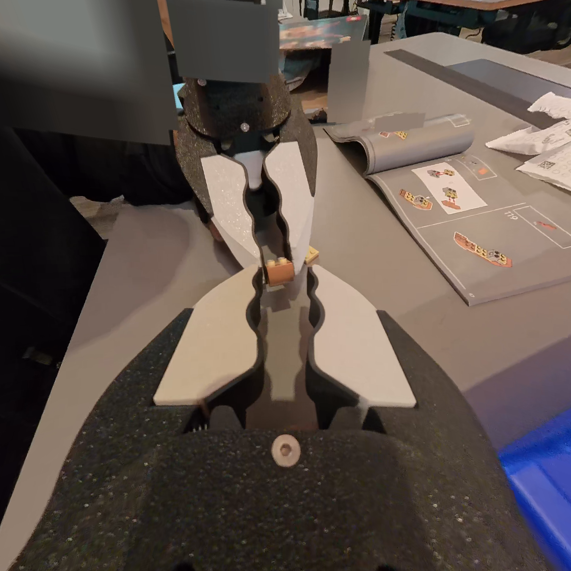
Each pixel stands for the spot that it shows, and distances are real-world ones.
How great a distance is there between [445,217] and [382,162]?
97mm

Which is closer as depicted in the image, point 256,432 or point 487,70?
point 256,432

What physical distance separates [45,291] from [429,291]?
1.040 ft

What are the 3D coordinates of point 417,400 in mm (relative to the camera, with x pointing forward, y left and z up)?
(64, -35, -31)

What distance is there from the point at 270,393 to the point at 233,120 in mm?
185

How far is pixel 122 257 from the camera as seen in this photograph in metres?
0.259

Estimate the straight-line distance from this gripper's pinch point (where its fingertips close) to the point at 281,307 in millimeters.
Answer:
63

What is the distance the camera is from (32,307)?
7.33 inches

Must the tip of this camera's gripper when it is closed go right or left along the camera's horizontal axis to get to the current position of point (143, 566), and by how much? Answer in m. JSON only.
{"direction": "left", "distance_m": 0.021}

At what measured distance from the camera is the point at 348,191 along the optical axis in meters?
0.284

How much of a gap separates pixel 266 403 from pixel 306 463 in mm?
120

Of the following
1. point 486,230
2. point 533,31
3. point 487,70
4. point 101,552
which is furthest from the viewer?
point 533,31

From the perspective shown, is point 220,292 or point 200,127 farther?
point 200,127

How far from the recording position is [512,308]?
17.8 centimetres

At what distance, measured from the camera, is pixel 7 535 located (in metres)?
0.133

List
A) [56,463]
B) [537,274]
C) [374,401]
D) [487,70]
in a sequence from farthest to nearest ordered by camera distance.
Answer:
1. [487,70]
2. [537,274]
3. [56,463]
4. [374,401]

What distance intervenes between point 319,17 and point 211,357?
15.246 feet

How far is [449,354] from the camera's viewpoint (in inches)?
6.46

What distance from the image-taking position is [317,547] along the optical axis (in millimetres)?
38

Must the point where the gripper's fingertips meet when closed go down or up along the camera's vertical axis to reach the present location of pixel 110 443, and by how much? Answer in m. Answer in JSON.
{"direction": "down", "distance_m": 0.045}

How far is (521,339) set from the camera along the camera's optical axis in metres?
0.165

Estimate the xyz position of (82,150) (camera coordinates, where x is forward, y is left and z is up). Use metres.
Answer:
(0.272, 0.230, 0.153)

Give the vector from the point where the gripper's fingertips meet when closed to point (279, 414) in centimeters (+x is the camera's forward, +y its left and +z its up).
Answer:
(1.0, 0.4, -9.2)

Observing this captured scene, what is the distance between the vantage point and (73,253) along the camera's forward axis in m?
0.238

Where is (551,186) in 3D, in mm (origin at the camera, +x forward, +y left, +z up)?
(249, -276, 102)

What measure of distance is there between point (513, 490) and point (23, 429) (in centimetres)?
27.3

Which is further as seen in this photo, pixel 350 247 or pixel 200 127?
pixel 350 247
